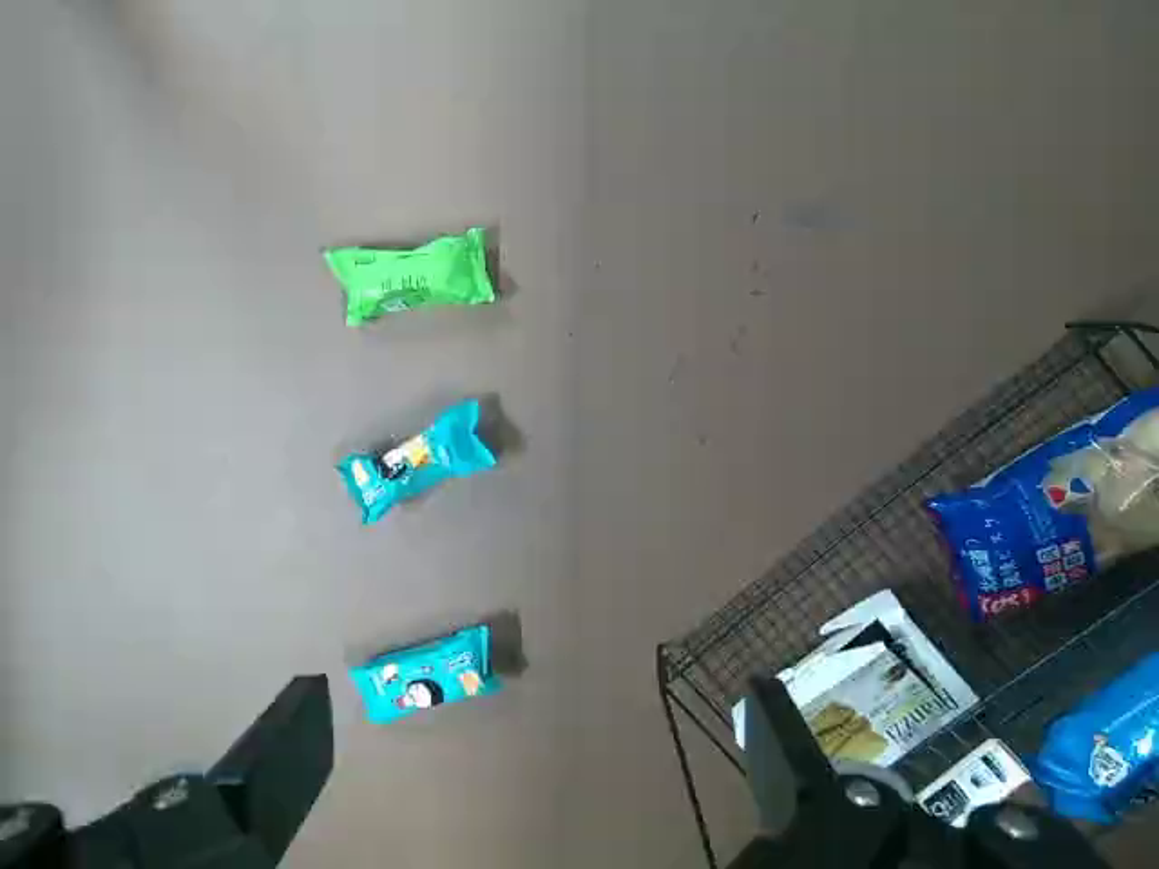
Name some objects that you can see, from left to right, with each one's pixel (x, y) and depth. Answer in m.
1. green snack packet: [444, 270]; 0.523 m
2. bright blue plastic package: [450, 448]; 0.525 m
3. bright blue plastic package: [457, 667]; 0.556 m
4. white food package: [937, 694]; 0.499 m
5. black wire basket: [1025, 668]; 0.532 m
6. bright blue plastic package: [1083, 498]; 0.466 m
7. bright blue plastic package: [1094, 759]; 0.350 m

